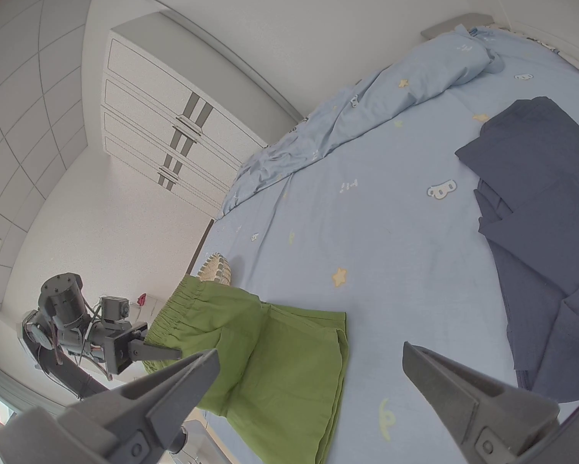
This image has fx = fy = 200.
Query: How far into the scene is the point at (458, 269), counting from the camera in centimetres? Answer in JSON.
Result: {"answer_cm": 20}
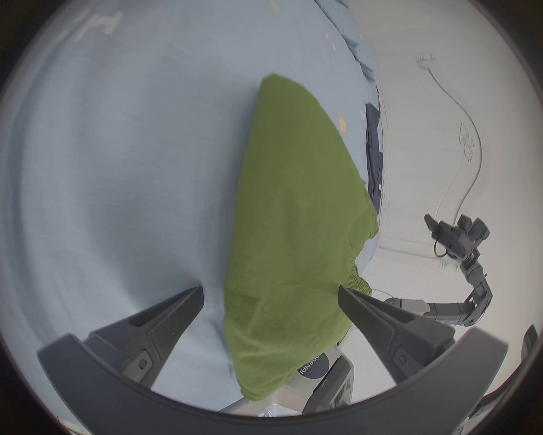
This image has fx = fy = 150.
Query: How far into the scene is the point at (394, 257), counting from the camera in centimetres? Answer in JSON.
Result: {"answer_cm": 71}
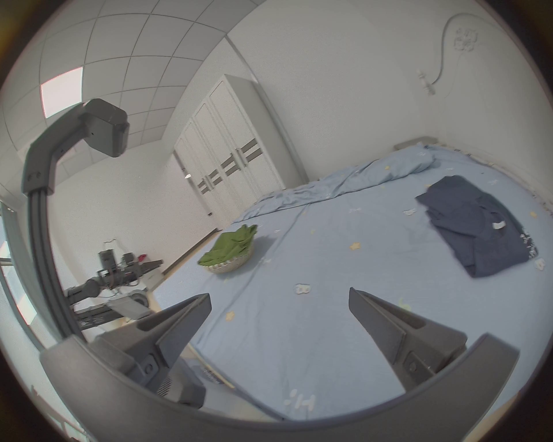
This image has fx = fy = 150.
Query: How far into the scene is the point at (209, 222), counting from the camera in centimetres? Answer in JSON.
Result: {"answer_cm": 372}
